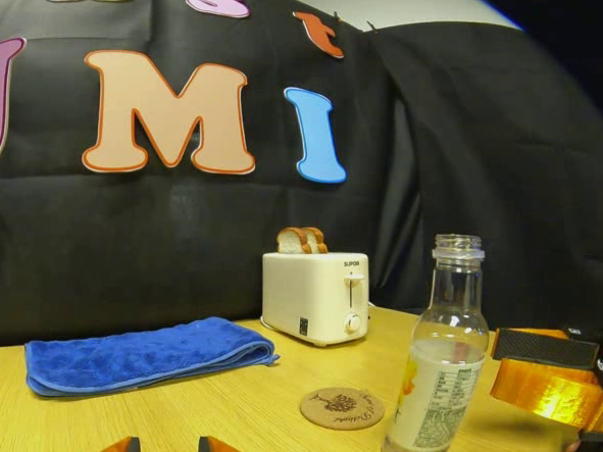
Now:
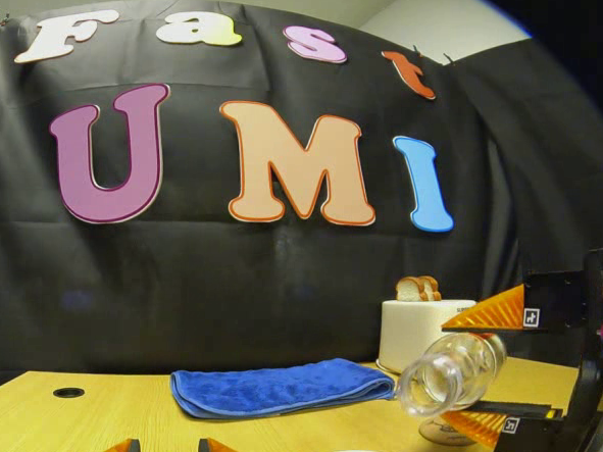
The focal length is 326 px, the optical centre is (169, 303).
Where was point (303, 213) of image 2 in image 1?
[170, 161]
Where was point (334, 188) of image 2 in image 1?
[208, 135]
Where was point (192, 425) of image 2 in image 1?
[38, 406]
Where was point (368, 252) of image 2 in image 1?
[247, 203]
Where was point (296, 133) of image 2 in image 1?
[169, 80]
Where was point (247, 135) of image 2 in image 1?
[111, 82]
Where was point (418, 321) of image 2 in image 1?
[302, 276]
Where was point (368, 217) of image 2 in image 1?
[247, 166]
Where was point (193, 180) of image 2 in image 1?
[48, 132]
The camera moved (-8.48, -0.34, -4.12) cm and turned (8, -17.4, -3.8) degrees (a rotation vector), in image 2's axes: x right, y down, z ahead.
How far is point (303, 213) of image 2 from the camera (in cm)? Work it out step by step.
Match in image 1: (170, 161)
Lens distortion: too large to triangulate
Depth by eye ≈ 60.8 cm
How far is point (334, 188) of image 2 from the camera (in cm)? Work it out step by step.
Match in image 1: (208, 135)
Lens distortion: too large to triangulate
Depth by eye ≈ 60.4 cm
